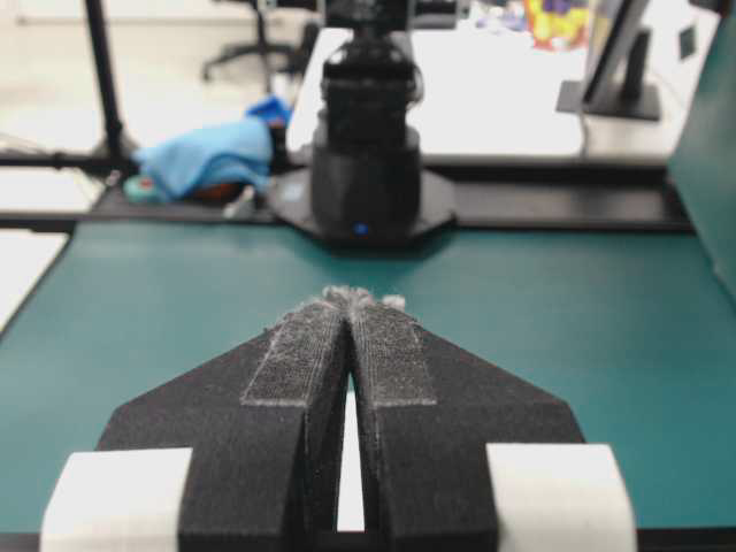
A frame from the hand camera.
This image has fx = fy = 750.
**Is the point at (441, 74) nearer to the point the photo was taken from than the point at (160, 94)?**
Yes.

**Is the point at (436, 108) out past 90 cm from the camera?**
Yes.

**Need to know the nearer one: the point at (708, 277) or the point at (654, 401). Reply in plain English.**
When the point at (708, 277) and the point at (654, 401) are compared by distance to the camera, the closer is the point at (654, 401).

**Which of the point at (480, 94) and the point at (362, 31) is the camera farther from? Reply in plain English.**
Between the point at (480, 94) and the point at (362, 31), the one lying at greater depth is the point at (480, 94).

